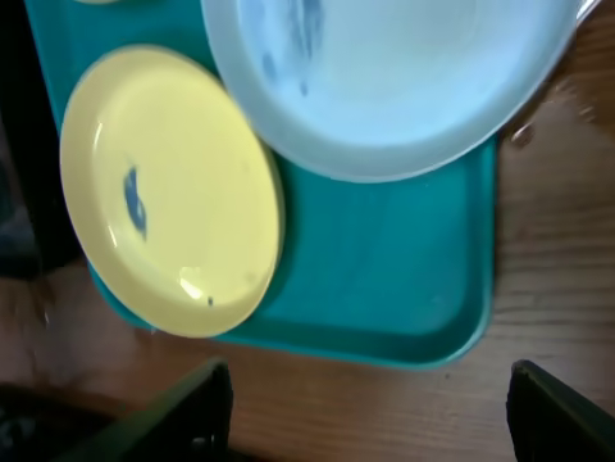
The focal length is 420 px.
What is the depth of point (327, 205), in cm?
24.4
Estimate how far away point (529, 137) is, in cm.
19.4
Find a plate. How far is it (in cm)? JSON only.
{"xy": [171, 179], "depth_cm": 28.4}
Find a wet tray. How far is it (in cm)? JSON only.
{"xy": [378, 299], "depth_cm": 24.6}
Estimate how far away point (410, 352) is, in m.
0.240
